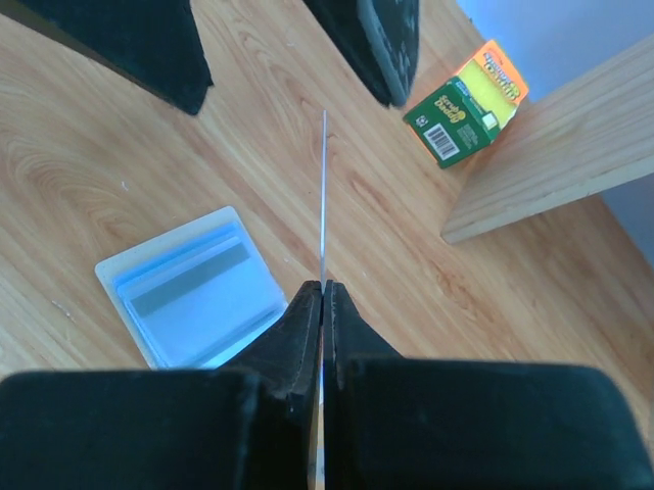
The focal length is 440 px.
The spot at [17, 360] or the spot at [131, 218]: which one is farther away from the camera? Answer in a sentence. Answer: That's the spot at [131, 218].
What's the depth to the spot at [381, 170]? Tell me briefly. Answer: Looks like 42.2 cm.
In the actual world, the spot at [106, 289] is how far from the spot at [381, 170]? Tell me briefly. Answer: Somewhere around 26.3 cm.
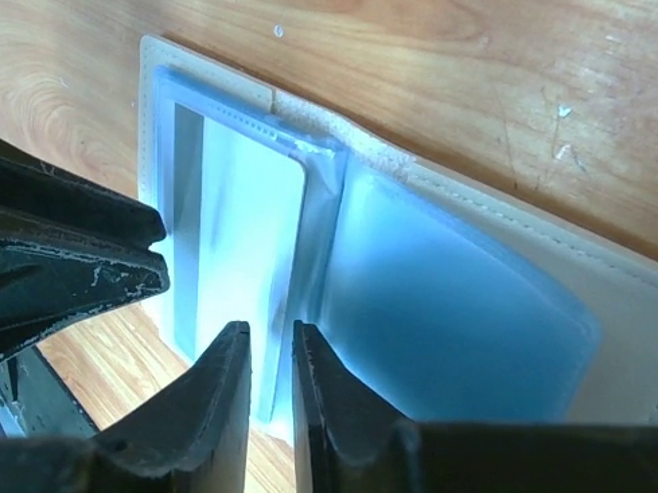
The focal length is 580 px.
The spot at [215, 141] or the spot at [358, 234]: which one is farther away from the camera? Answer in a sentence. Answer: That's the spot at [215, 141].
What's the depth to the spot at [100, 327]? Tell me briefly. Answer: Looks like 27.1 cm.
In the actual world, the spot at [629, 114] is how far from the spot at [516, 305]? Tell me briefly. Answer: Somewhere around 3.8 cm.
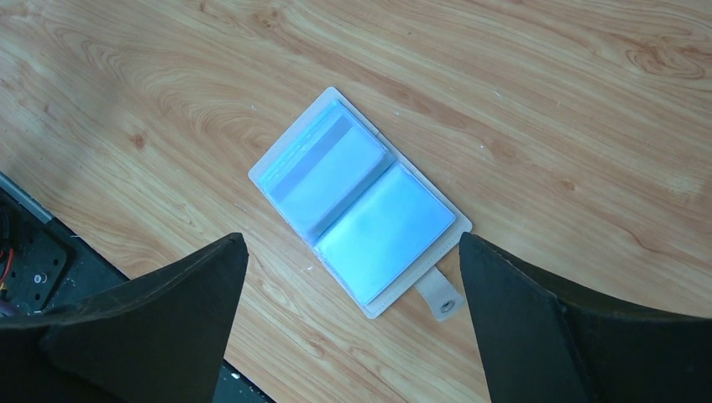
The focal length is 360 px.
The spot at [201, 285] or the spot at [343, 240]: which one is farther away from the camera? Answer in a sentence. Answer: That's the spot at [343, 240].
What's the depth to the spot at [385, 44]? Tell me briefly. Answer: Looks like 28.9 cm.
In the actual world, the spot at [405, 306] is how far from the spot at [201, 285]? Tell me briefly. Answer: Somewhere around 19.3 cm.
